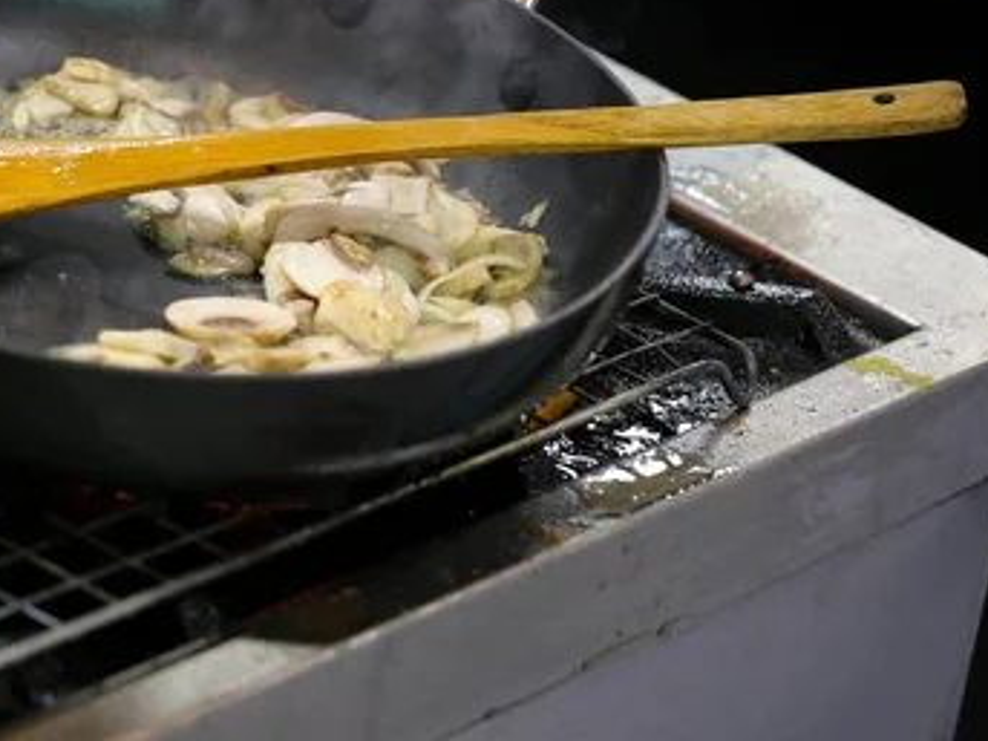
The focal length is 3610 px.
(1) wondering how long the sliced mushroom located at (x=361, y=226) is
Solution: 4.4 cm.
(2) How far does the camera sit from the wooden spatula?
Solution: 86.5 cm.
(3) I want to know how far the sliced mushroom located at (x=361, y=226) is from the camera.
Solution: 90.7 cm.
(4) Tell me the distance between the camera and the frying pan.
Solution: 100.7 cm.
